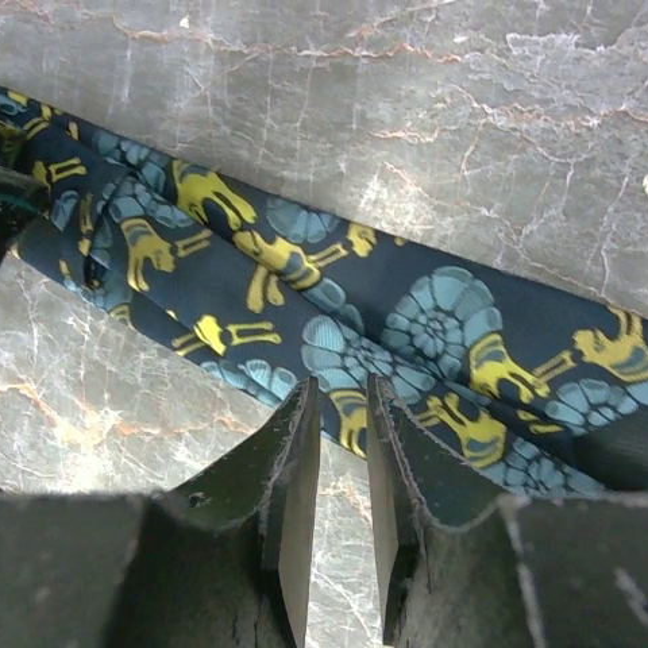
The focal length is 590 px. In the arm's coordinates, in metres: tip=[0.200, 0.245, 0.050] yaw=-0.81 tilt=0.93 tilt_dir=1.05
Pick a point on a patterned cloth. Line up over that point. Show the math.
Patterned cloth: at (277, 290)
Where the gripper would land: (390, 375)
Offset right in the picture ≈ -0.033 m
Offset up in the picture ≈ 0.027 m
Picture right, in the arm's axes = (cos(yaw), sin(yaw)) = (cos(-0.81), sin(-0.81)) = (0.689, -0.724)
Picture up, in the arm's axes = (-sin(yaw), cos(yaw)) = (0.724, 0.689)
Move = offset right × picture right + offset up × picture up = -0.033 × (0.689, -0.724) + 0.027 × (0.724, 0.689) = (-0.003, 0.042) m
New position = tip + move = (0.200, 0.245) + (-0.003, 0.042) = (0.197, 0.287) m
Length of the move = √((-0.003)² + 0.042²) = 0.042 m
Lined up before the move (within 0.02 m)? 0.042 ≥ 0.02, so no
